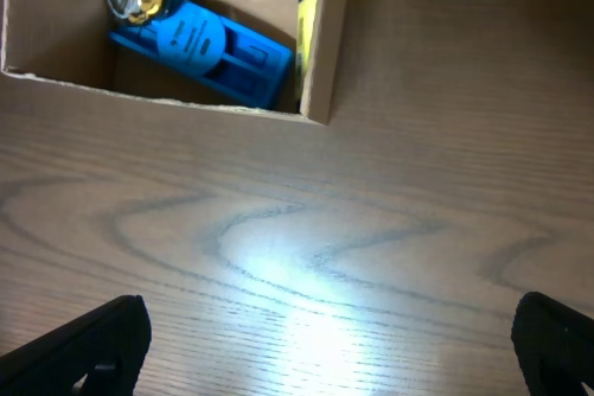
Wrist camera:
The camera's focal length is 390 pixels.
When the cardboard box @ (59, 51) is moved to the blue case @ (193, 40), does it go right or left in the photo? Answer in JSON. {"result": "right"}
If the gripper has to get closer to the cardboard box @ (59, 51), which way should it move vertically in the image, down or up? Answer in JSON. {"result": "up"}
fingertips past the blue case @ (193, 40) after moving the gripper 93 mm forward? Answer in JSON. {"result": false}
